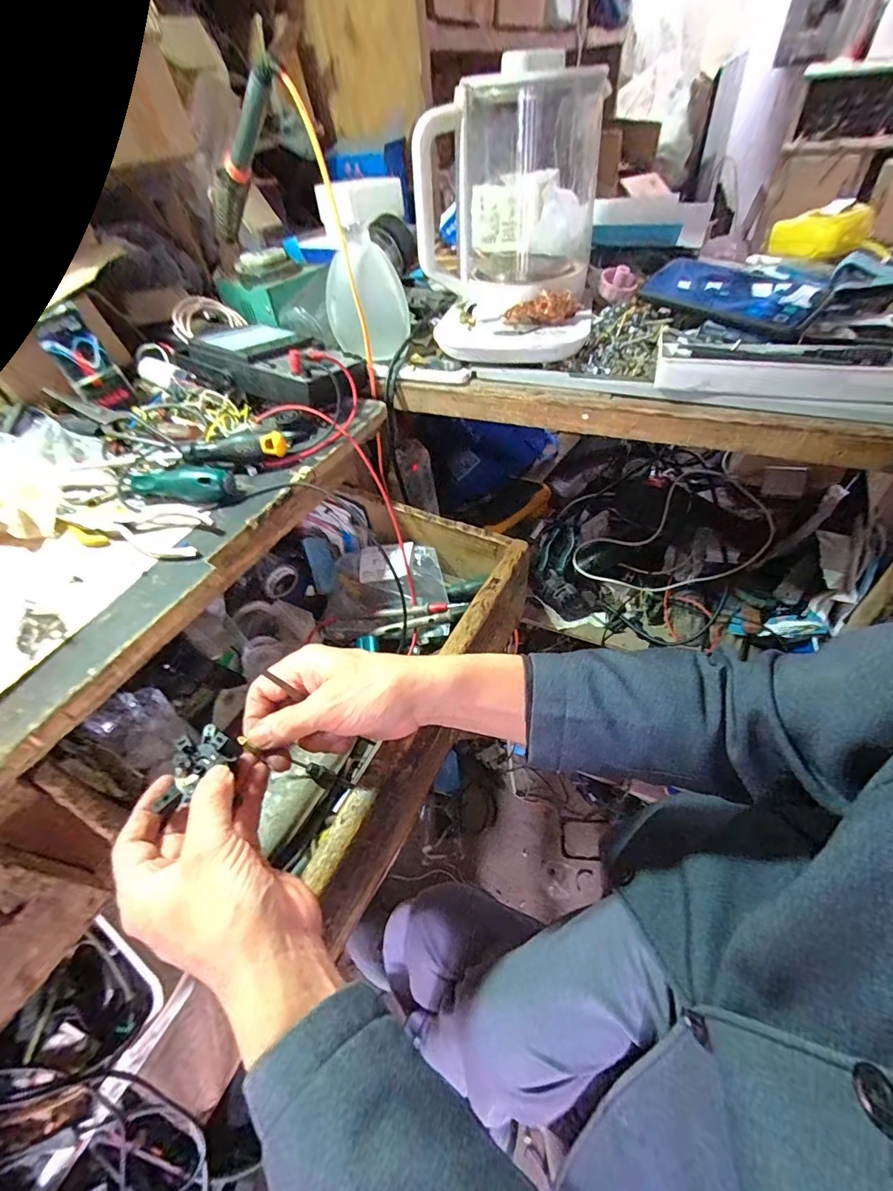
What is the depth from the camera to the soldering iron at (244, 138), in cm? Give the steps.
Opposite edges: (267, 54), (225, 243)
Actual span across the view ~ 20.5 cm
Span in pixels = sqrt((267 - 225)**2 + (243 - 54)**2) = 194 px
Focal length ~ 470 px
Depth = focal length * actual span / span in pixels = 470 * 20.5 / 194 = 49.7 cm
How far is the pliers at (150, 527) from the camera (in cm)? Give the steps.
Opposite edges: (57, 520), (221, 530)
Actual span across the view ~ 14.5 cm
Span in pixels = sqrt((221 - 57)**2 + (530 - 520)**2) = 164 px
Depth = focal length * actual span / span in pixels = 470 * 14.5 / 164 = 41.6 cm
